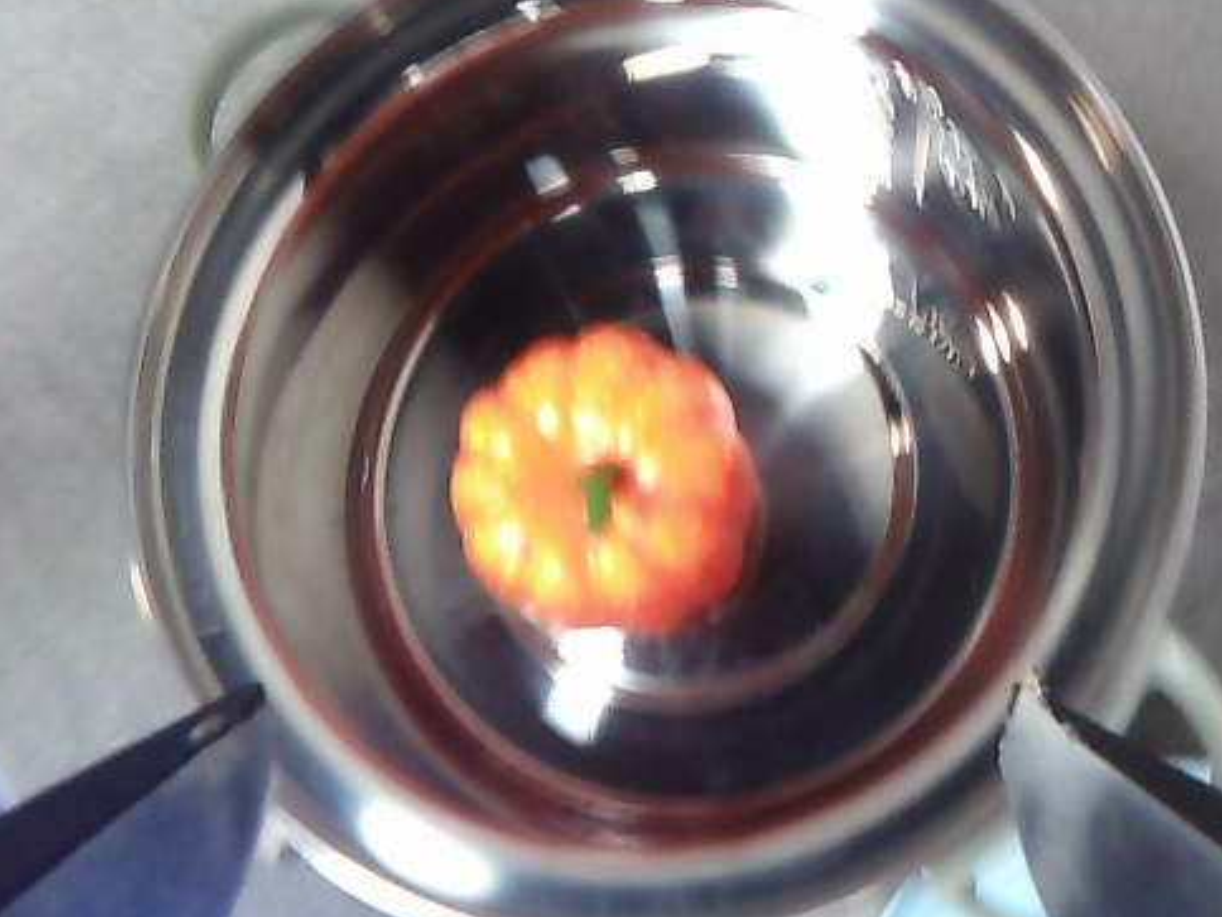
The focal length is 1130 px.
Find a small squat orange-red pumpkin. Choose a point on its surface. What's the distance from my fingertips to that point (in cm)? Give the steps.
Where the fingertips would meet: at (640, 713), depth ≈ 13.4 cm
Small squat orange-red pumpkin: at (602, 471), depth ≈ 27.3 cm
Ahead = object depth - fingertip depth = 27.3 - 13.4 = 13.9 cm
Right of the fingertips ≈ -0.9 cm
Down from the fingertips ≈ -3.1 cm
Straight-line distance = √(ahead² + right² + down²) = √(13.9² + (-0.9)² + (-3.1)²) = 14.3 cm
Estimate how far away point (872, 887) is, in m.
0.217
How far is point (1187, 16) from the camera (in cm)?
38.1
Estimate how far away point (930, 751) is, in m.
0.224
